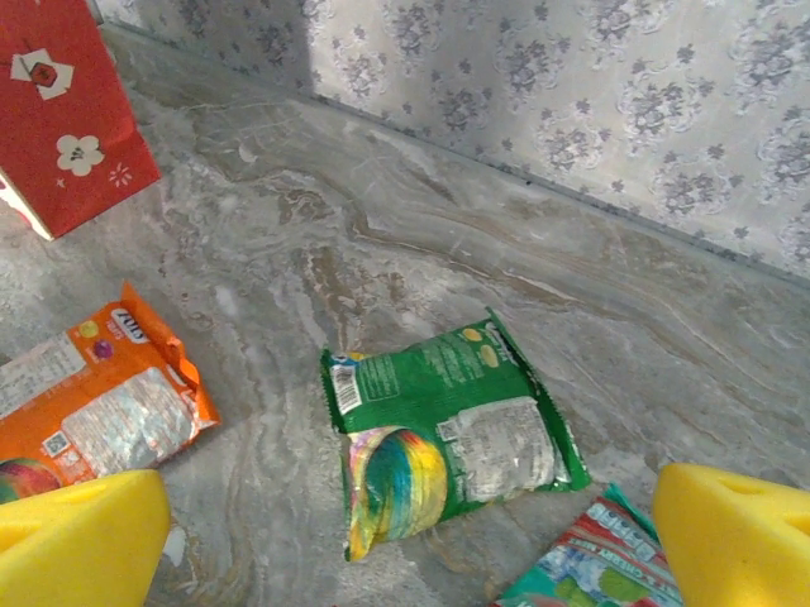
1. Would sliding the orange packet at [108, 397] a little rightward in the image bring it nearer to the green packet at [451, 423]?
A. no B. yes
B
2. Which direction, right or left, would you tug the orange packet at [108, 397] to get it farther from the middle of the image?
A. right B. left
B
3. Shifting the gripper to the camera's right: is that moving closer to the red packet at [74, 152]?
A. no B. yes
A
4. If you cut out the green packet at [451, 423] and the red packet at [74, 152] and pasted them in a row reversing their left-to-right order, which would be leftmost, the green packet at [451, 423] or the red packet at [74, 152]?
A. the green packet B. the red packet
A
